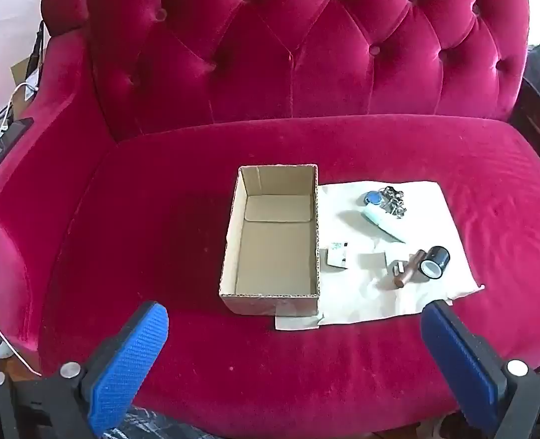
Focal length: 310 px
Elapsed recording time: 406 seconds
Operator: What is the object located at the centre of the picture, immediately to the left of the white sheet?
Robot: An open cardboard box
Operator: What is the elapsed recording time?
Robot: The elapsed recording time is 406 seconds.
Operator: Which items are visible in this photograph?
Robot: Sofa, box, cloth, assorted small objects, gripper fingers
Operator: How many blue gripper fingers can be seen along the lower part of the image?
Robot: There are two blue gripper fingers.
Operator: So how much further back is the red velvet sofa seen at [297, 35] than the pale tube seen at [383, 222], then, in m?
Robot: Around 0.109 m
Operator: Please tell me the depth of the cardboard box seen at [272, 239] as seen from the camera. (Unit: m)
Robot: Around 0.463 m
